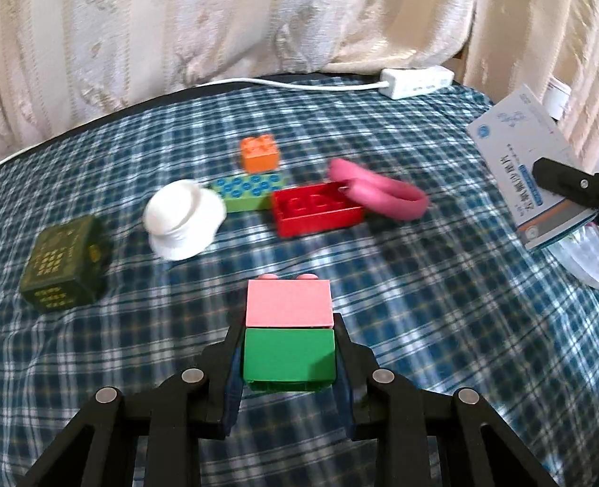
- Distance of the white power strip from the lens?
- 39.7 cm
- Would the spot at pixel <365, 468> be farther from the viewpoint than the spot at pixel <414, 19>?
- no
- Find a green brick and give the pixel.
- <288, 357>
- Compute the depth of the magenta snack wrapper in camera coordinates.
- magenta snack wrapper not visible
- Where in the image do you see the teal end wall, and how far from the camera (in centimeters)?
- can't see any teal end wall
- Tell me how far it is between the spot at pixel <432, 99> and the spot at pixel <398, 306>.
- 40.3 cm
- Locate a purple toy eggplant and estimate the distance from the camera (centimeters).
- not in this picture
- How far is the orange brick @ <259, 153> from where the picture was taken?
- 25.6 cm
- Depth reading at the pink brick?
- 10.5 cm
